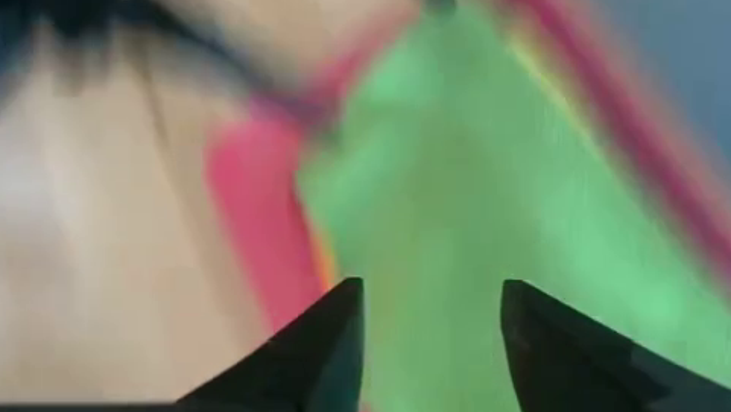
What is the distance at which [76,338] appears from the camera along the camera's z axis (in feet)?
1.13

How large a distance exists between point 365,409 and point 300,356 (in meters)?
0.16

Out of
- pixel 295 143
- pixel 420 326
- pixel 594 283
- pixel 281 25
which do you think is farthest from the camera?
pixel 281 25

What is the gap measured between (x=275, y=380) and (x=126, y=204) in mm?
327

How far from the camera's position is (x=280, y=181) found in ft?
0.97

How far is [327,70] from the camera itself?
312mm

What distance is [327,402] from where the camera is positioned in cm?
7.4

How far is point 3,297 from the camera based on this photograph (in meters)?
0.37

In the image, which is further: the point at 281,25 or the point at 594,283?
the point at 281,25

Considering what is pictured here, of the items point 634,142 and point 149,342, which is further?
point 149,342

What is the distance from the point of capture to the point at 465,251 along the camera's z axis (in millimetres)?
195

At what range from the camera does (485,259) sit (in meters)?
0.19

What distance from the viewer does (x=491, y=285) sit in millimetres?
187

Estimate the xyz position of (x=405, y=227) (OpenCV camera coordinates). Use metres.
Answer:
(0.018, 0.009, 0.215)

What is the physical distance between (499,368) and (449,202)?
69 millimetres

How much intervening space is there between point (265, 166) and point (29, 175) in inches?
8.74

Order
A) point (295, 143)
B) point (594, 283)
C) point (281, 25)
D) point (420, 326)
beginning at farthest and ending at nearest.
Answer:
point (281, 25)
point (295, 143)
point (420, 326)
point (594, 283)

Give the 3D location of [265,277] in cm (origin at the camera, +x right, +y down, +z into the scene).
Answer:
(-6.1, 4.4, 30.2)

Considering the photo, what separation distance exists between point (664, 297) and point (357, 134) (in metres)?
0.15

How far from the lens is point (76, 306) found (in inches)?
13.72

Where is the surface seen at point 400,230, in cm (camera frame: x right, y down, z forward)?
(1.6, 1.1, 21.6)

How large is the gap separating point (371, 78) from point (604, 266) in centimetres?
13.8
